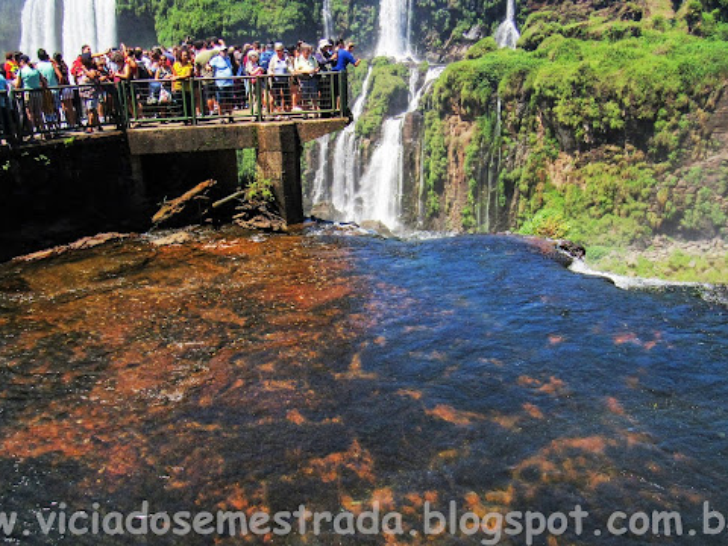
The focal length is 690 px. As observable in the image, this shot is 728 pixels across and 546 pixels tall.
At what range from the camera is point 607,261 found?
23.9 meters

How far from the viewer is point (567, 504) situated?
5.58 meters

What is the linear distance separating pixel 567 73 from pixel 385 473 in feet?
85.9

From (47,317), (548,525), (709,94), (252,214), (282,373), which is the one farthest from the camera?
(709,94)

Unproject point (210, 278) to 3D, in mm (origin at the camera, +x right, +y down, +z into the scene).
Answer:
(-2559, 89, 11336)

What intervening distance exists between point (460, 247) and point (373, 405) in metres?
6.60

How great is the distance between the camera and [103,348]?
8663 mm

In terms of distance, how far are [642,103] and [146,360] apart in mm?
24300

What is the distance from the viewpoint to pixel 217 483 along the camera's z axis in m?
5.90

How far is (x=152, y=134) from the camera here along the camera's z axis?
14.5 metres

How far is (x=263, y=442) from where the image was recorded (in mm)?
6480

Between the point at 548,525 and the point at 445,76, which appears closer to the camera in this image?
the point at 548,525

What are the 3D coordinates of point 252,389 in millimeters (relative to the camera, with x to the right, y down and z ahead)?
(-1225, 1274, 7502)

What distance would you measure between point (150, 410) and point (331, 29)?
56505mm

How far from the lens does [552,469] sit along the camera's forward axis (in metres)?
5.99

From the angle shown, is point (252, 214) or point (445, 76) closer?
point (252, 214)

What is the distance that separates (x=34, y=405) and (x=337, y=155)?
36618 mm

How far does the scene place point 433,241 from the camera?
14051 millimetres

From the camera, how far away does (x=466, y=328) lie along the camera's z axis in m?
9.05

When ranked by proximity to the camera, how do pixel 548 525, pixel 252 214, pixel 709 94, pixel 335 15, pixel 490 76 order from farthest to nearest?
pixel 335 15 → pixel 490 76 → pixel 709 94 → pixel 252 214 → pixel 548 525

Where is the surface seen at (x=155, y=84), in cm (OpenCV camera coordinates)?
(-468, -424, 1528)

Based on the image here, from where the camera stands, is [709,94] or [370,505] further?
[709,94]

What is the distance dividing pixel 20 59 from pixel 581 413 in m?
13.4
